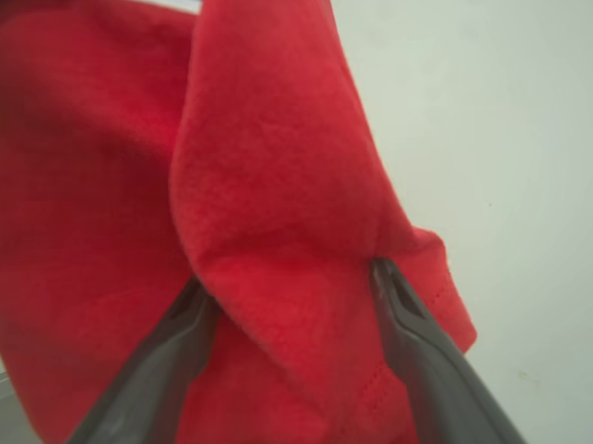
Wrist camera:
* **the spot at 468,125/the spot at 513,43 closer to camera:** The spot at 513,43.
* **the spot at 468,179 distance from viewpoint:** 48.1 centimeters.
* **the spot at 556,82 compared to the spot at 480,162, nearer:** The spot at 556,82.
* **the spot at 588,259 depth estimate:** 37.9 centimeters.
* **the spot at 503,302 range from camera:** 47.2 centimeters.
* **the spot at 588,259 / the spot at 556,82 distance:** 19.4 centimeters.
